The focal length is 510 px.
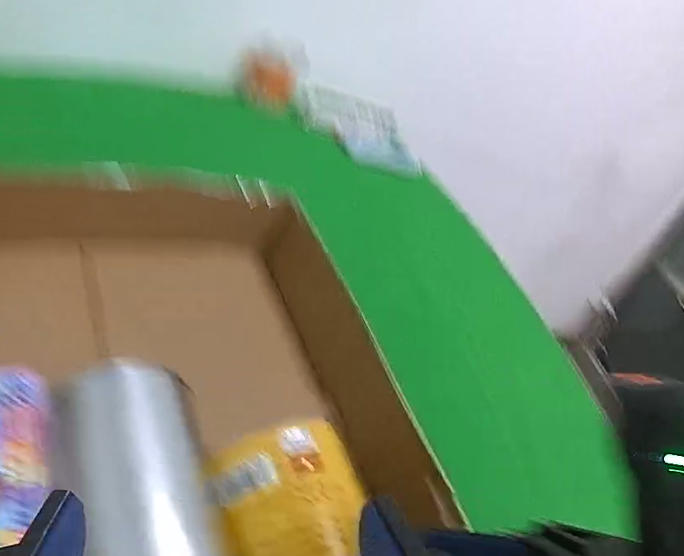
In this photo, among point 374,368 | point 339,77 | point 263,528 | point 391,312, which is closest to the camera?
point 263,528

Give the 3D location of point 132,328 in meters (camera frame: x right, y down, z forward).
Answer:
(-0.144, 0.033, 0.332)

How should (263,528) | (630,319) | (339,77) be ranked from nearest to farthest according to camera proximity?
(263,528)
(339,77)
(630,319)

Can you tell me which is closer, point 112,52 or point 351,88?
point 112,52

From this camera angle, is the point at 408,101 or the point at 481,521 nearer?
the point at 481,521

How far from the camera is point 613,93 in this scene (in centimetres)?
122.3

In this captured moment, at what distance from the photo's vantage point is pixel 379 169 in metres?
0.794

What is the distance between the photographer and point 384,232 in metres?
0.638

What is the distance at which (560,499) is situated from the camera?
1.456 ft

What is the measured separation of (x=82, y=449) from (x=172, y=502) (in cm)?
5.1

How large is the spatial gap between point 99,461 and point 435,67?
0.974 meters

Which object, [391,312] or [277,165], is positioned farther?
[277,165]

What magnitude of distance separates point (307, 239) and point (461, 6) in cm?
73.6

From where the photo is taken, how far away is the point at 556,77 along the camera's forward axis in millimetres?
1107

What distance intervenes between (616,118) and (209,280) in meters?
1.383

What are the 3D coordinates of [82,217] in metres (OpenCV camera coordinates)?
(-0.191, -0.051, 0.351)

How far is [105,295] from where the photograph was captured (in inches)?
13.43

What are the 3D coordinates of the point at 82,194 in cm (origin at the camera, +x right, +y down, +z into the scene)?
(-18.5, -6.7, 33.8)

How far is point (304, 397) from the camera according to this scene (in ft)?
1.200

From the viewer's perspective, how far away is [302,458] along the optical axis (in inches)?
9.41

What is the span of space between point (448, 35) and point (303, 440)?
916 millimetres

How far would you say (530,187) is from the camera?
4.487 ft

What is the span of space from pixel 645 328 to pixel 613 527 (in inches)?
80.01
